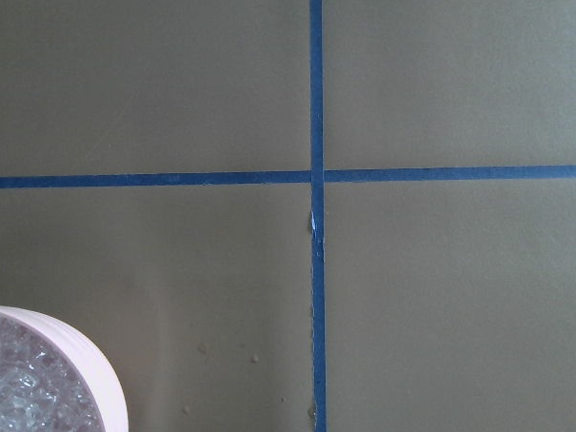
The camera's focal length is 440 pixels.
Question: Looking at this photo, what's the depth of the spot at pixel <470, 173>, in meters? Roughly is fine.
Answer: Its depth is about 0.36 meters.

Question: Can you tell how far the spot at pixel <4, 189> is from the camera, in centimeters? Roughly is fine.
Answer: It's 39 centimeters away.

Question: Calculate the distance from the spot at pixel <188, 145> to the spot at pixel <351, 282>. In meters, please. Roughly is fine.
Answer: approx 0.18 meters

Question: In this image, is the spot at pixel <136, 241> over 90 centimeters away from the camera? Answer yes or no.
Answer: no

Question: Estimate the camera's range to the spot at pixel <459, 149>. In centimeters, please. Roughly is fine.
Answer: Somewhere near 36 centimeters.

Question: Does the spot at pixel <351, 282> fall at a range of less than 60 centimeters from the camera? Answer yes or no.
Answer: yes

